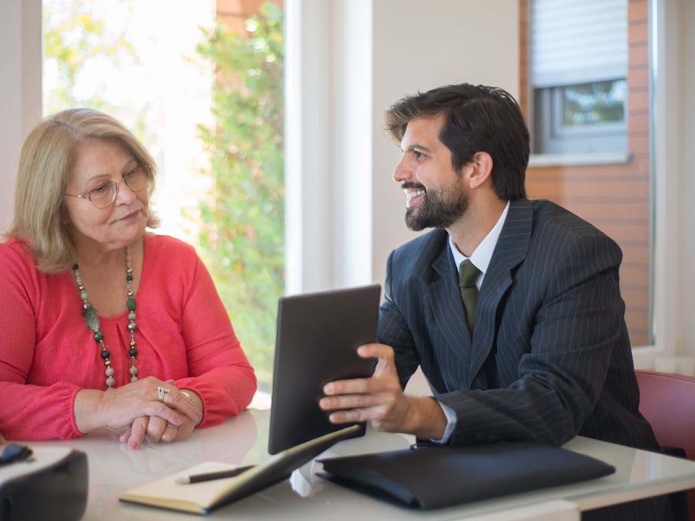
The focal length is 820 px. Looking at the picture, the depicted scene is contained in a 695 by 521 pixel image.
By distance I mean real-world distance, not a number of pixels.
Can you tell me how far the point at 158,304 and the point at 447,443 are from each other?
0.83 meters

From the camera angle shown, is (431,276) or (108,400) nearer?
(108,400)

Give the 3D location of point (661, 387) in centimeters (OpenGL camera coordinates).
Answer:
(72, -29, -189)

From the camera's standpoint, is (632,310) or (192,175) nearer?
(192,175)

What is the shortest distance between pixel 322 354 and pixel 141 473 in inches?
14.4

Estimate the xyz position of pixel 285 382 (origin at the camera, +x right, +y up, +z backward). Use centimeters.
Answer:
(-10, -19, -126)

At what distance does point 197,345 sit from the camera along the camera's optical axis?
6.52 feet

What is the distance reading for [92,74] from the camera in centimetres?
255

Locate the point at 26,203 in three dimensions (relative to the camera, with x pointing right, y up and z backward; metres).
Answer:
(-0.76, 0.13, -1.93)

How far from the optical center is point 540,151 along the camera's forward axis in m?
3.75

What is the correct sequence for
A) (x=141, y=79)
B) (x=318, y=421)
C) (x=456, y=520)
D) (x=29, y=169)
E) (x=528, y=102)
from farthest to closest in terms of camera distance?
(x=528, y=102) → (x=141, y=79) → (x=29, y=169) → (x=318, y=421) → (x=456, y=520)

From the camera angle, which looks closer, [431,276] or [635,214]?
[431,276]

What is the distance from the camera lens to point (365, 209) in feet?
9.75

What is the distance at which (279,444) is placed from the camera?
50.3 inches

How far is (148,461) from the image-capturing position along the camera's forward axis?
4.69 ft

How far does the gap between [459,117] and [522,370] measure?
26.8 inches

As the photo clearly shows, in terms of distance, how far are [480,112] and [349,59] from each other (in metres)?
1.13

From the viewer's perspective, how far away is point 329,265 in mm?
3130

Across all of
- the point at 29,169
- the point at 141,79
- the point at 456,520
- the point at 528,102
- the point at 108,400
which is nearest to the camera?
the point at 456,520

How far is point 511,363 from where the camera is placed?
1796 mm

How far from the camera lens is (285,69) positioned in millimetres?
3065

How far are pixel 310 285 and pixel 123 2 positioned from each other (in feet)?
3.87

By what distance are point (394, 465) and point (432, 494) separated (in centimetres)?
13
